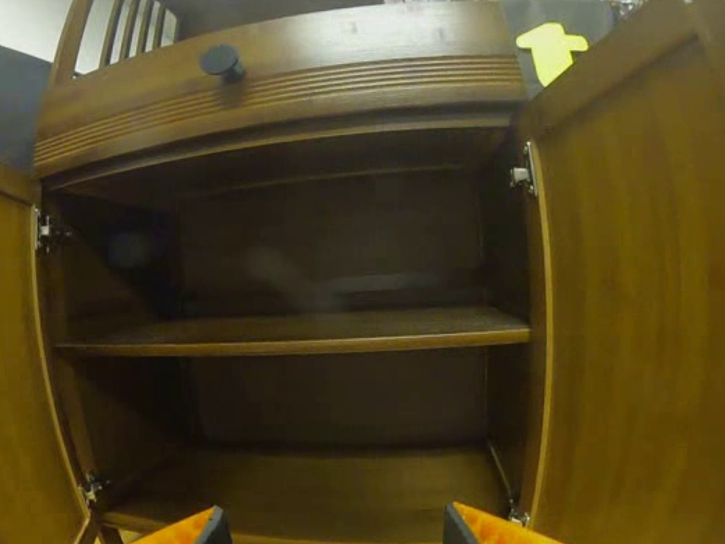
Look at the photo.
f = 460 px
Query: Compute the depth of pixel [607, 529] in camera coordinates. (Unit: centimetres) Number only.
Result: 22.8
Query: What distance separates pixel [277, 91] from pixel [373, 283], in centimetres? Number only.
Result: 43.8
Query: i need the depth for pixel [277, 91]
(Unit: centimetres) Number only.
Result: 39.8
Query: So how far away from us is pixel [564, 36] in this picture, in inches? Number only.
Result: 41.0
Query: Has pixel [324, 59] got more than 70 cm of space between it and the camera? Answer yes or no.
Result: No
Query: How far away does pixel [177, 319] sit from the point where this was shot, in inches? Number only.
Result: 28.4
